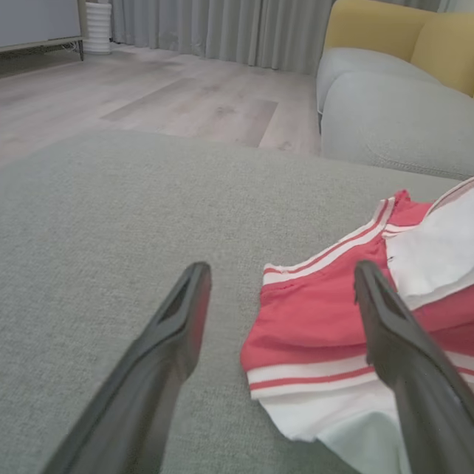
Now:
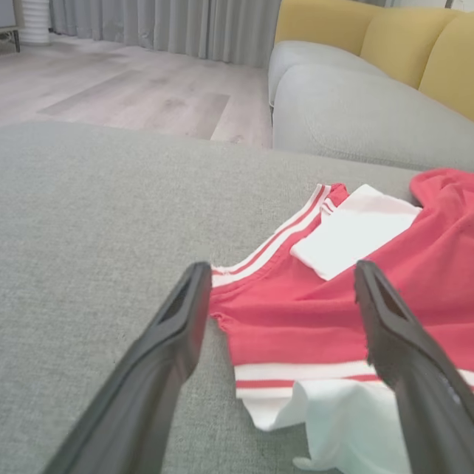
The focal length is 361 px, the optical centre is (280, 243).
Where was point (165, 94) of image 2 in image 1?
[216, 101]
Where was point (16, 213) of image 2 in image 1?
[105, 217]
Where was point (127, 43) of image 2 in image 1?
[181, 51]
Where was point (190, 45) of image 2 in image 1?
[240, 53]
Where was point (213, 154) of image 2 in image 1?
[276, 165]
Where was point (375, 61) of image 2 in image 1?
[426, 67]
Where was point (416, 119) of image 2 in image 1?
out of view
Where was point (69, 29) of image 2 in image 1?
[128, 39]
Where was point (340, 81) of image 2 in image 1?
[393, 89]
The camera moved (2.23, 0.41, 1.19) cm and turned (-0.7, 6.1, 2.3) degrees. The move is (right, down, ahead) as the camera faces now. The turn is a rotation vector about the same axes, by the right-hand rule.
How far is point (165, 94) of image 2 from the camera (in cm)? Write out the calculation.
Match in image 1: (216, 101)
Lens distortion: small
Corrected for the turn = (216, 101) rotated by (0.7, -6.1, -2.3) degrees = (169, 96)
Shift in x = 169 - 165 = 4 px, too small to triangulate
Depth by eye ≈ 205.3 cm
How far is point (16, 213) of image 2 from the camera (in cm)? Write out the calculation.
Match in image 1: (105, 217)
Lens distortion: too large to triangulate
Depth by eye ≈ 25.7 cm
